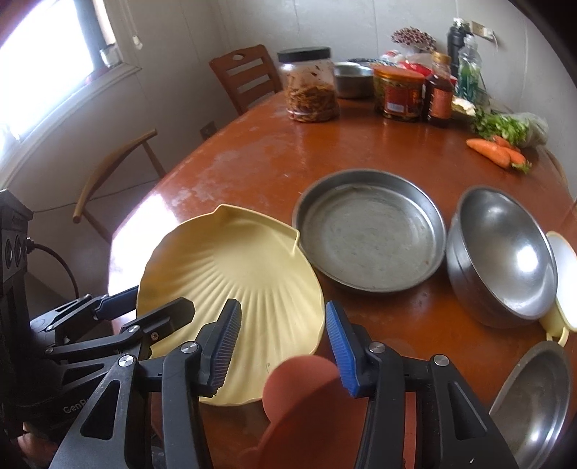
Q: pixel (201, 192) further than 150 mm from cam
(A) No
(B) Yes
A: (B)
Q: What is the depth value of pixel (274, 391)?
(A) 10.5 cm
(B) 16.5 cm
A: (A)
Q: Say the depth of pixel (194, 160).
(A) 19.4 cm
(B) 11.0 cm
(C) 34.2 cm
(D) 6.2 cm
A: (C)
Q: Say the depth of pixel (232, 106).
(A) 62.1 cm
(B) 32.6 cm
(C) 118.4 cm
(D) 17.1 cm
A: (C)
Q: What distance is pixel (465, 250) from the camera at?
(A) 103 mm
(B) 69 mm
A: (A)
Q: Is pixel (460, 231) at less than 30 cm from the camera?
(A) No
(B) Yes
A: (B)
